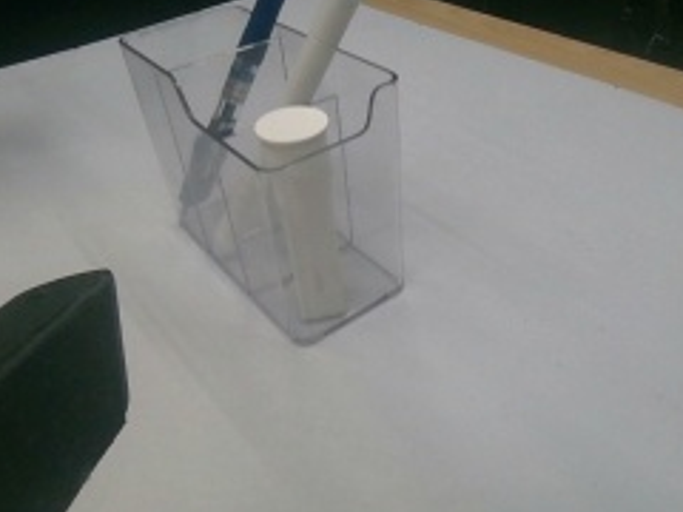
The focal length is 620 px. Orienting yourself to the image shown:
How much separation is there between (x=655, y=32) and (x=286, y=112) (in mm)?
2021

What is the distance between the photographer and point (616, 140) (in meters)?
0.366

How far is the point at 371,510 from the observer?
0.201 m

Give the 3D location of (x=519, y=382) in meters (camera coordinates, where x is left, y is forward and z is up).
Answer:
(-0.068, 0.235, -0.048)

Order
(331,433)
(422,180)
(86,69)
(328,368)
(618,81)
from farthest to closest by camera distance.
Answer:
(86,69) → (618,81) → (422,180) → (328,368) → (331,433)

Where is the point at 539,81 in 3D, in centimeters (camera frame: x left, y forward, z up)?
(-14.3, 44.0, 12.6)

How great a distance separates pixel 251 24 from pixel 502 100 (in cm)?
21.0

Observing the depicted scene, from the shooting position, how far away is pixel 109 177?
38.7cm

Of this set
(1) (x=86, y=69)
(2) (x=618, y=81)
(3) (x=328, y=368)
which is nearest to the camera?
(3) (x=328, y=368)

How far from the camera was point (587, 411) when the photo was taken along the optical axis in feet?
0.729

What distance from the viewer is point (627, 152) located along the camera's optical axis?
0.356 metres

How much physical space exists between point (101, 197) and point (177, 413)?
0.180 m

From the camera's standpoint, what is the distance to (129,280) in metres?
0.306

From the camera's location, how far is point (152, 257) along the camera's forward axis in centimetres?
31.8

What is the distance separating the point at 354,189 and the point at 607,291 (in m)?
0.126

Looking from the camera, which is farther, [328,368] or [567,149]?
[567,149]

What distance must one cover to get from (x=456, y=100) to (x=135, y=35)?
22.7cm

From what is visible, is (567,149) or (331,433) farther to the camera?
(567,149)

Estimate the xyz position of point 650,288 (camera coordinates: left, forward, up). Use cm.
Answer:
(-13.6, 26.9, -1.4)

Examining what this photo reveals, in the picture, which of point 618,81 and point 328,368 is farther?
point 618,81

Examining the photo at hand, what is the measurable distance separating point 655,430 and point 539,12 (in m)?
1.584

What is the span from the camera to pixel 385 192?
242 mm

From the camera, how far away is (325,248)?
23.8cm
